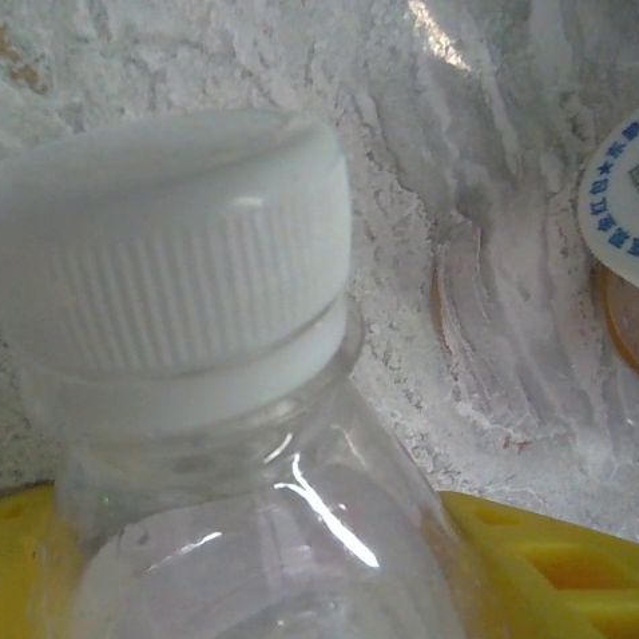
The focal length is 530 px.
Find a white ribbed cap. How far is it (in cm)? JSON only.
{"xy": [166, 247], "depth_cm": 6.7}
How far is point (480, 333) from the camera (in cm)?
11.6
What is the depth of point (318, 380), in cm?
9.7
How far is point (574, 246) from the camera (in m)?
0.115
